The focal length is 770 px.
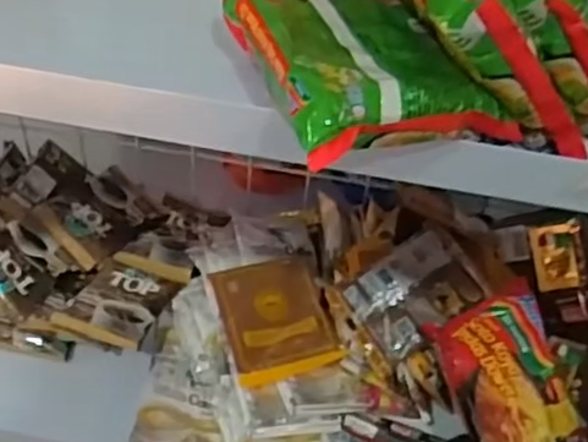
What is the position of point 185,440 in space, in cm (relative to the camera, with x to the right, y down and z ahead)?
(-9.6, 19.2, 67.0)

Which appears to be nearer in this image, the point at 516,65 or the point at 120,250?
the point at 516,65

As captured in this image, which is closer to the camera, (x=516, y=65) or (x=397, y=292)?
(x=516, y=65)

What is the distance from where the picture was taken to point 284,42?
0.351 meters

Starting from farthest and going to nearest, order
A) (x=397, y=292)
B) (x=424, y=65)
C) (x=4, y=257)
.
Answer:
1. (x=4, y=257)
2. (x=397, y=292)
3. (x=424, y=65)

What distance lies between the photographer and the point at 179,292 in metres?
0.747

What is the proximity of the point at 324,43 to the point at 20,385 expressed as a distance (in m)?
0.516

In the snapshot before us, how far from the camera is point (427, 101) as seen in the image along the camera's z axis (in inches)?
13.25

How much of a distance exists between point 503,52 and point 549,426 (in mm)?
412

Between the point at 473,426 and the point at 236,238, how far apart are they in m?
0.278

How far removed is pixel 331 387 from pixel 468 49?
1.335ft

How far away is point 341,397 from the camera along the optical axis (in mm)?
672

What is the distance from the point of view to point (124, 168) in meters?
0.855

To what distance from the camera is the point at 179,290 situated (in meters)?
0.753

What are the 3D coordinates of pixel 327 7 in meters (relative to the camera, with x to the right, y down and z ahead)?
(0.016, -0.106, 0.390)

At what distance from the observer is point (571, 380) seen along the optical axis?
697mm

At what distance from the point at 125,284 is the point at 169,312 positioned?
0.051m

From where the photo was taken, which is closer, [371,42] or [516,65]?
[516,65]

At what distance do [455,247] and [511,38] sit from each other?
38.0 centimetres

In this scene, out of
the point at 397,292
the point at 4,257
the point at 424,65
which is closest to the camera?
the point at 424,65

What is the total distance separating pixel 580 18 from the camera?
13.23 inches

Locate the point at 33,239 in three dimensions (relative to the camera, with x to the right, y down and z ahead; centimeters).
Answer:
(-25.8, 1.8, 75.9)

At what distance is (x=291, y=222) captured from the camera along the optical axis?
80.8cm
